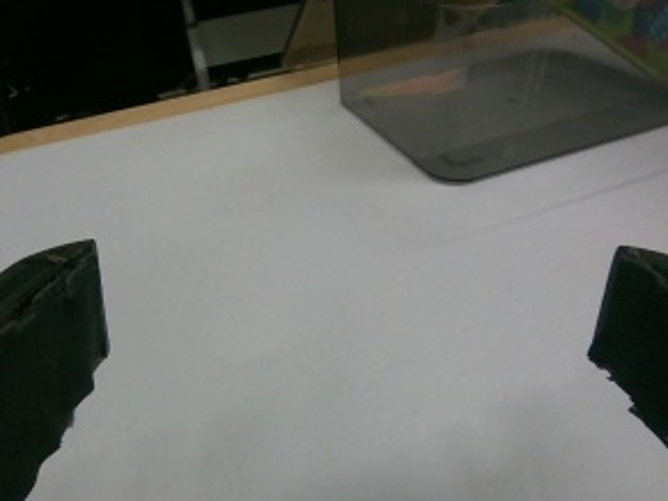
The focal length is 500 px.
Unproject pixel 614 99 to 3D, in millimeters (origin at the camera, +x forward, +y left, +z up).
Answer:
(306, -167, 90)

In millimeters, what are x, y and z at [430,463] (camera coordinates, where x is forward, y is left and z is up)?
(169, -32, -71)

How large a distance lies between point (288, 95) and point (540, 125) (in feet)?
0.71

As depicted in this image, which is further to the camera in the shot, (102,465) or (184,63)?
(184,63)

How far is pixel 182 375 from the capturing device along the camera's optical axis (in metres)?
0.20

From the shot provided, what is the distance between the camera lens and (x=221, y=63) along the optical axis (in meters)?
1.66

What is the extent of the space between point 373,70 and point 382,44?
0.03m

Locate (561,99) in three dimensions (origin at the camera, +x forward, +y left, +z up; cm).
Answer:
(28.9, -12.8, 8.6)

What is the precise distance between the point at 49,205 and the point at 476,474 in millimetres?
288

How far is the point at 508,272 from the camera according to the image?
0.24 m

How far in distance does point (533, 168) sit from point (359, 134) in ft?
0.39

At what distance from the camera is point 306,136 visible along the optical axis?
0.36 m

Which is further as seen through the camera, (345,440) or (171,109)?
(171,109)

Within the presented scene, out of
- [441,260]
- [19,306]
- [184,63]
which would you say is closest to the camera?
[19,306]

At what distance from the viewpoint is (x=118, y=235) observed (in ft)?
0.92

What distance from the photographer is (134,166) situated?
0.34m

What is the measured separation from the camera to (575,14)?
0.26 m

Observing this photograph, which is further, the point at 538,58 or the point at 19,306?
the point at 538,58

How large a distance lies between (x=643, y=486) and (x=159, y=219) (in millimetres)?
254

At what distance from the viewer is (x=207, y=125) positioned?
38.9 centimetres

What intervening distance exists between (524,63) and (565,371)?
15.9cm

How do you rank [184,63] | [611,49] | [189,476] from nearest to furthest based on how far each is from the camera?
[189,476], [611,49], [184,63]

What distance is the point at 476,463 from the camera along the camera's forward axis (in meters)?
0.17
